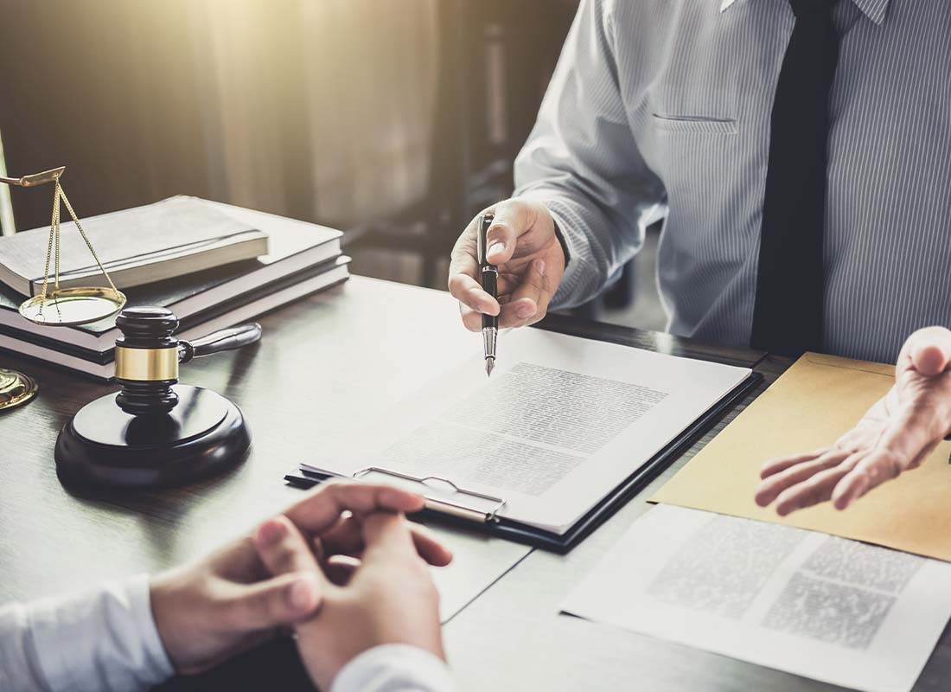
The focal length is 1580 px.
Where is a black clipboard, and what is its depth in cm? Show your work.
Pixel: (585, 521)
Endpoints: (288, 483), (760, 380)
Size in the image = √((760 - 288)² + (483 - 380)²) = 483 px
Real size ≈ 35.2 cm
Distance = focal length × real size / size in the image = 1580 × 35.2 / 483 = 115.1 cm
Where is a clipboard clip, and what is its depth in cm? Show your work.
Pixel: (444, 502)
Endpoints: (362, 468), (497, 514)
Size in the image = √((497 - 362)² + (514 - 468)²) = 143 px
Real size ≈ 10.3 cm
Distance = focal length × real size / size in the image = 1580 × 10.3 / 143 = 113.8 cm
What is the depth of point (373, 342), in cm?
149.1
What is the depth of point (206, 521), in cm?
116.9
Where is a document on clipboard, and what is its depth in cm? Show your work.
Pixel: (533, 428)
Endpoints: (305, 470), (750, 375)
Size in the image = √((750 - 305)² + (470 - 375)²) = 455 px
Real size ≈ 36.5 cm
Distance = focal length × real size / size in the image = 1580 × 36.5 / 455 = 126.7 cm
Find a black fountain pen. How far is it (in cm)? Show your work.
Pixel: (491, 291)
Endpoints: (483, 214), (491, 372)
Size in the image = √((491 - 483)² + (372 - 214)²) = 158 px
Real size ≈ 13.9 cm
Distance = focal length × real size / size in the image = 1580 × 13.9 / 158 = 139.0 cm
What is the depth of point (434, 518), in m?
1.153
